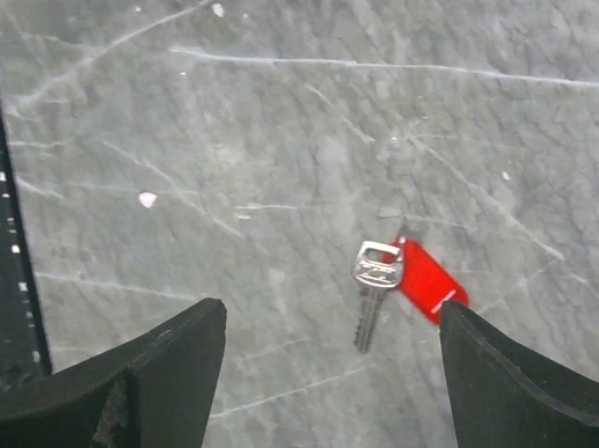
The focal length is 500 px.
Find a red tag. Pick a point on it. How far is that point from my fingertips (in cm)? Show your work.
Where the fingertips would meet: at (327, 314), depth ≈ 14.9 cm
Red tag: at (429, 285), depth ≈ 23.9 cm
Forward = object depth − fingertip depth = 23.9 − 14.9 = 9.0 cm
Right of the fingertips ≈ 4.5 cm
Down from the fingertips ≈ -0.2 cm
Distance = √(forward² + right² + down²) = √(9.0² + 4.5² + (-0.2)²) = 10.1 cm
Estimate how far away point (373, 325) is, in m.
0.244
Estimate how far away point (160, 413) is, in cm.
10.0
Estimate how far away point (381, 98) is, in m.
0.249
